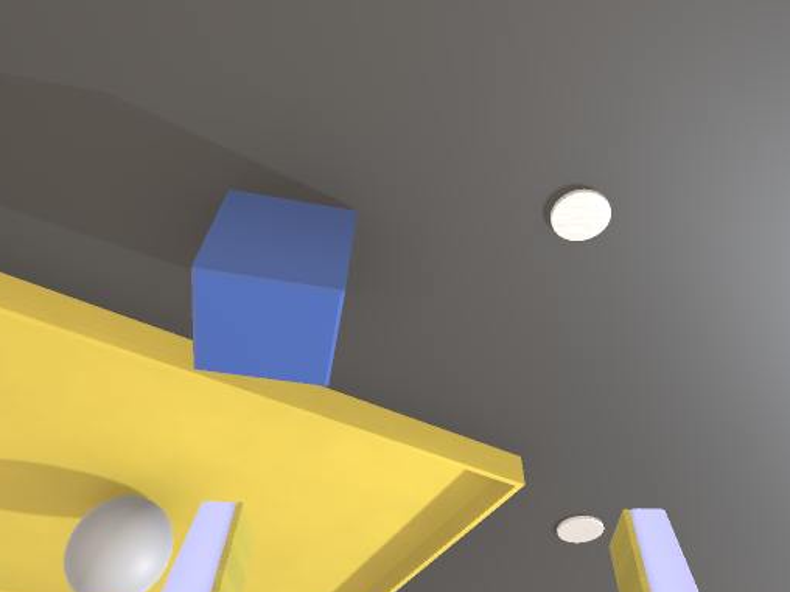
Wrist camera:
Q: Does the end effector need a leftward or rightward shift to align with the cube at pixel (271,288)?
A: left
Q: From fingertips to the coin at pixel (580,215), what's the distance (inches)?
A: 4.2 inches
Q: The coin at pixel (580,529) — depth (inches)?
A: 12.0 inches
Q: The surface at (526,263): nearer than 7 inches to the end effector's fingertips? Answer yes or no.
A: yes
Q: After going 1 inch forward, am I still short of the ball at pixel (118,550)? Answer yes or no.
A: yes
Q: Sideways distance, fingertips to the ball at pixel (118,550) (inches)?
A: 5.1 inches left
